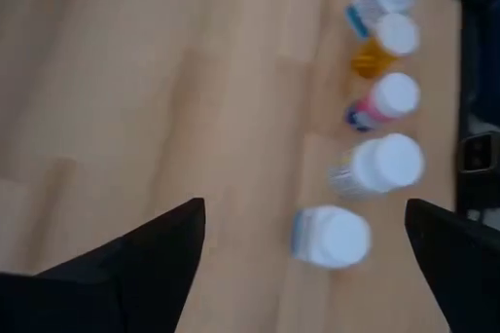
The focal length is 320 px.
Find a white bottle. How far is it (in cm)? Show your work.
Position in the image: (330, 231)
Edge pixels: (331, 205), (331, 268)
Apparent size = 268 − 205 = 63 px
Real size ≈ 5.0 cm
Depth = focal length × real size / apparent size = 320 × 5.0 / 63 = 25.4 cm
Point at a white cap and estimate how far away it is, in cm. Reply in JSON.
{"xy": [397, 27], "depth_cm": 32.0}
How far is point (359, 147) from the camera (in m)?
0.289
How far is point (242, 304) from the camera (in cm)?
29.5
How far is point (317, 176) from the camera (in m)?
0.339
